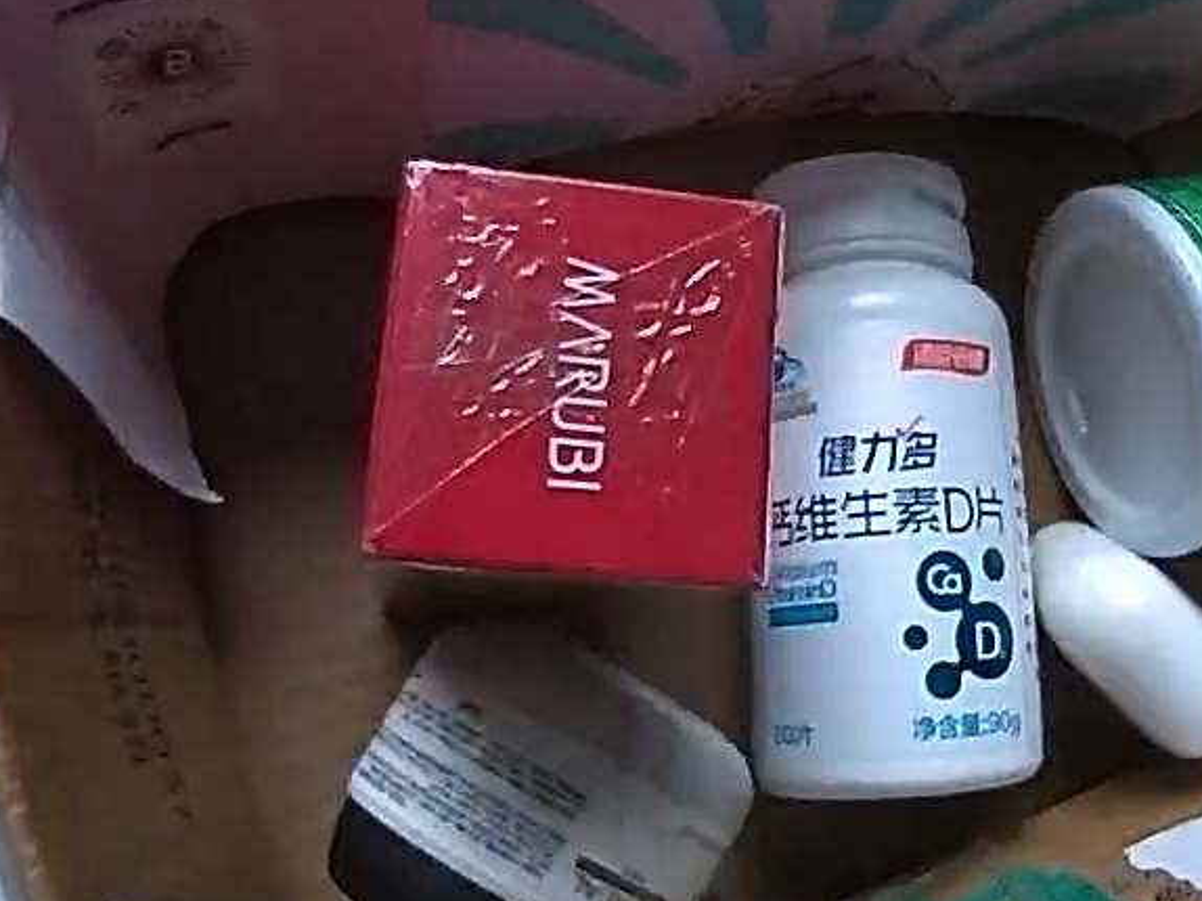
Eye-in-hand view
The red carton: how wide? I need it in inches.

1.5

